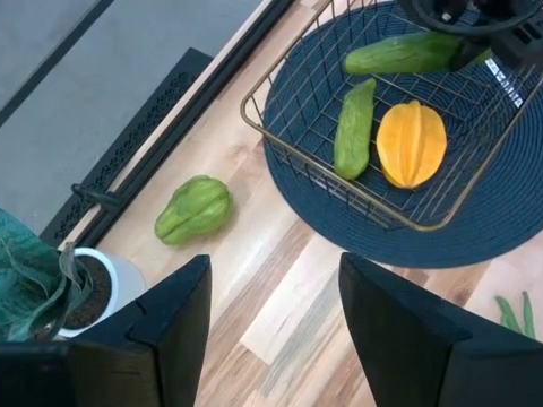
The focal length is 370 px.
Give me the depth of pixel 342,328. In meters, please.
Close to 0.41 m.
Camera-to-pixel 52,202 range (meters)?
It's 1.47 m away.
What distance separates pixel 397,295 from pixel 52,202 (meters)?
About 1.68 m apart.
Range to pixel 397,295 (meters)?
I'd estimate 0.08 m.
